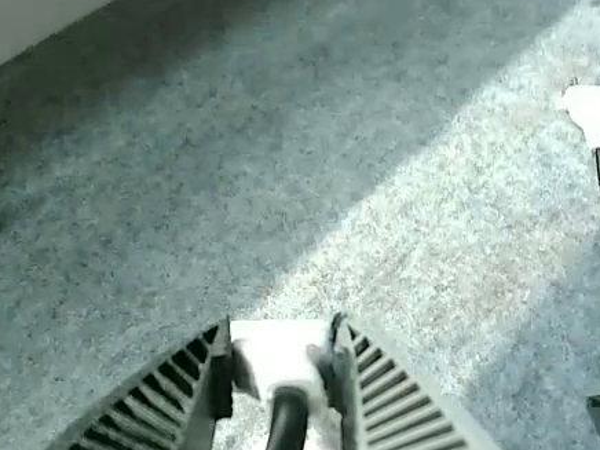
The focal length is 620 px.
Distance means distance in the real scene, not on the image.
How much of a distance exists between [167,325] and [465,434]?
0.633ft

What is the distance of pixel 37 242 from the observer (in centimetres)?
30.5

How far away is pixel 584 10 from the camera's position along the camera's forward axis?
0.39 m

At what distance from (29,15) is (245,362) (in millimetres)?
369

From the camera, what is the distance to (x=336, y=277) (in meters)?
0.28

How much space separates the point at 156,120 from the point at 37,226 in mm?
92

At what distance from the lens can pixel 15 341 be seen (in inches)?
10.57

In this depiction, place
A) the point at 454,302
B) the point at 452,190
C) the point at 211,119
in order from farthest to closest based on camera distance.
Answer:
the point at 211,119
the point at 452,190
the point at 454,302

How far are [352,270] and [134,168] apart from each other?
136 millimetres

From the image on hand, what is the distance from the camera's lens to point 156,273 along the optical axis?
0.28 m

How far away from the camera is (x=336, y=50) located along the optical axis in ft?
1.27

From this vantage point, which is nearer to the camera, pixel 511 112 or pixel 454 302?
pixel 454 302

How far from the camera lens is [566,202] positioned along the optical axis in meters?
0.29

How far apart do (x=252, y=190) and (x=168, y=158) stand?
0.06 m

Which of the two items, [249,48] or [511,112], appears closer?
[511,112]

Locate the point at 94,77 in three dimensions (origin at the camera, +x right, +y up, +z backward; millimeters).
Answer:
(-130, 93, -390)

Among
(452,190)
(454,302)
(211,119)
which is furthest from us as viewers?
(211,119)

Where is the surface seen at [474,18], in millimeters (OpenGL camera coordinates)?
(108, 128, -396)

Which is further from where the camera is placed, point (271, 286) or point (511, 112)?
point (511, 112)

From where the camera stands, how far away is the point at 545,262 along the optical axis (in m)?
0.27

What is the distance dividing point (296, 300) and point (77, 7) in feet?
0.95

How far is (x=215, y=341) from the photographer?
12.5 centimetres

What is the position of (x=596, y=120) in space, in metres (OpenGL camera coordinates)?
(0.146, 0.051, -0.315)
